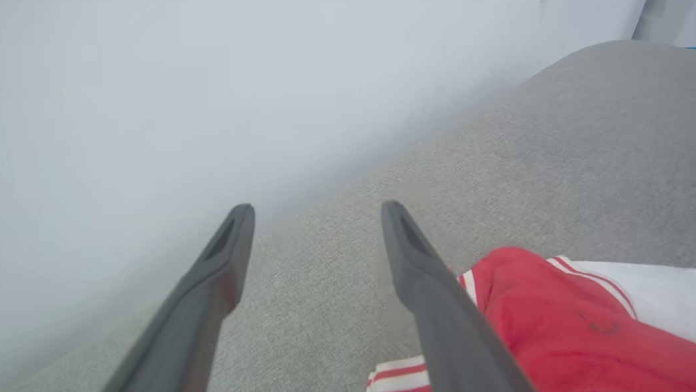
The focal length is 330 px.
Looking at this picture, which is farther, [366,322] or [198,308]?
[366,322]

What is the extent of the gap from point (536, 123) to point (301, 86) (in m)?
0.303

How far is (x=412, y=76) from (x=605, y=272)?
0.384 meters

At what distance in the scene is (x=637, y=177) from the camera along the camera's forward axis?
1.031 feet

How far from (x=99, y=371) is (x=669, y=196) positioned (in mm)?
524

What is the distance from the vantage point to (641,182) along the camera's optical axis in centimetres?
30.8

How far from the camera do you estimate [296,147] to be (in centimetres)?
46.9

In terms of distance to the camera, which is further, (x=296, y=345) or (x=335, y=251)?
(x=335, y=251)

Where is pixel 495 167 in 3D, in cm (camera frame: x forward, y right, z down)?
(35.8, 16.0, -3.1)

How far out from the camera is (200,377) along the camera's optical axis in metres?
0.067

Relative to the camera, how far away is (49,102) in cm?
28.8

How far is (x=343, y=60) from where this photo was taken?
0.439m

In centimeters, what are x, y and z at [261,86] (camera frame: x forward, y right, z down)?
(39.4, -10.7, -13.6)

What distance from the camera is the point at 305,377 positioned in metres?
0.227

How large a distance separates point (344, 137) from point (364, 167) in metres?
0.079

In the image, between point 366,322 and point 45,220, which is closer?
point 366,322

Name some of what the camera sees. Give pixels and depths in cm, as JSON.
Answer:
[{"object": "garment", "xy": [574, 357], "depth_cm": 18.4}, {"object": "pale wall", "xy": [176, 60], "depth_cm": 33.1}]

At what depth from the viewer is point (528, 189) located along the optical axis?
12.75 inches
